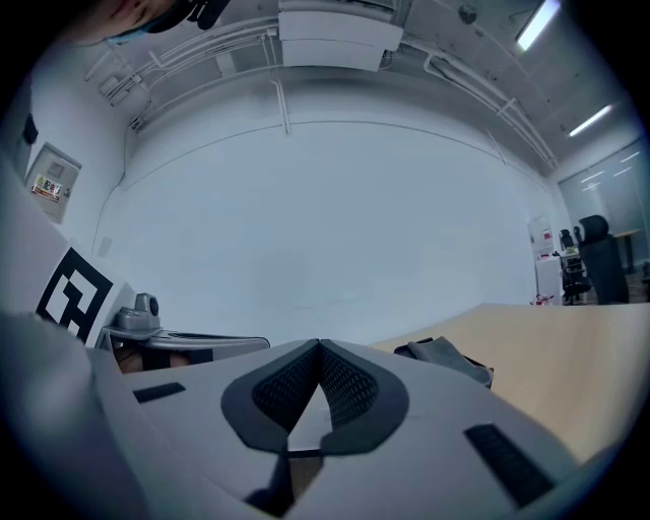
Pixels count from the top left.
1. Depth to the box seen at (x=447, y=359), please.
around 27.2 centimetres
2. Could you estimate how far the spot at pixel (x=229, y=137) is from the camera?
around 76.1 centimetres
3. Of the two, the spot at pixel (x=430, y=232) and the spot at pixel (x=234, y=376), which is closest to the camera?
the spot at pixel (x=234, y=376)
